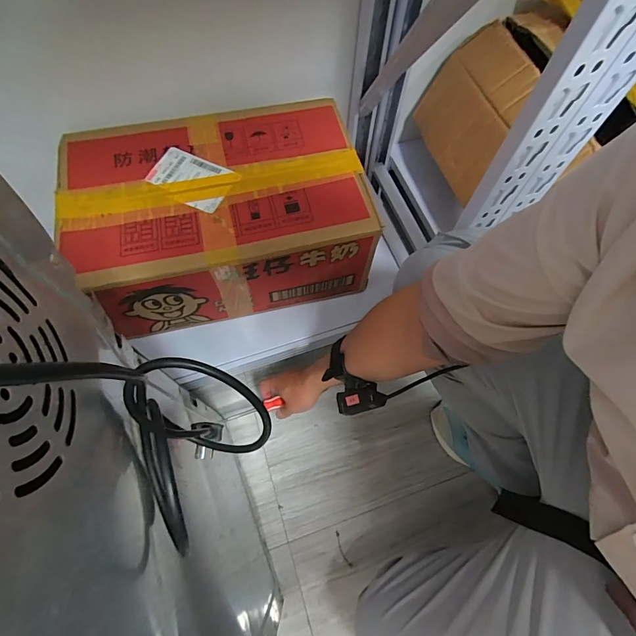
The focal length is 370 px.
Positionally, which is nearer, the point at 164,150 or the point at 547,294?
the point at 547,294

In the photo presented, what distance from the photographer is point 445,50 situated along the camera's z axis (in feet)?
2.28

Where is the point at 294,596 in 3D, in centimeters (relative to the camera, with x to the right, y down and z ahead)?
(-4.1, 47.4, 62.8)

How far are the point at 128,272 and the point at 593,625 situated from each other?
64.3 cm

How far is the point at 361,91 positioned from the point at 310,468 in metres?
0.72

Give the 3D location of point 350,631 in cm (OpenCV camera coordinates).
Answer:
(5.4, 52.0, 61.3)

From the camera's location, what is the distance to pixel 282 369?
2.649ft

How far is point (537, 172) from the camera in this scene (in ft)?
1.39

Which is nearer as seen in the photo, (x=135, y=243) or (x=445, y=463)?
(x=135, y=243)

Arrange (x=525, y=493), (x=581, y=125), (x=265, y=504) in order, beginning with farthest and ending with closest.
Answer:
(x=265, y=504), (x=525, y=493), (x=581, y=125)

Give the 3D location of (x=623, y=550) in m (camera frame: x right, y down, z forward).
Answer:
(0.212, 0.162, 0.257)

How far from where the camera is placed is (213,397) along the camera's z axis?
0.77 meters

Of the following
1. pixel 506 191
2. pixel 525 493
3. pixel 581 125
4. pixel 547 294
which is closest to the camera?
pixel 547 294

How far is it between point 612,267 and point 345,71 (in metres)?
0.69

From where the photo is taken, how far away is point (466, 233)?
48.2cm

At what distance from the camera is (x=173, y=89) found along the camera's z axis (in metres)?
0.76

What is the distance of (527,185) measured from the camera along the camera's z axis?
44.1 centimetres

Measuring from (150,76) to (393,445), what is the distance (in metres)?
0.86

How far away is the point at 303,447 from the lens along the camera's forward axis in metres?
0.73

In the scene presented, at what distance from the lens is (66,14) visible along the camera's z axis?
1.890 feet

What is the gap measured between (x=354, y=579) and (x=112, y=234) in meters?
0.68

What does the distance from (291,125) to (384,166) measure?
33.6cm

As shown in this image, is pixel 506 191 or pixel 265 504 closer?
pixel 506 191
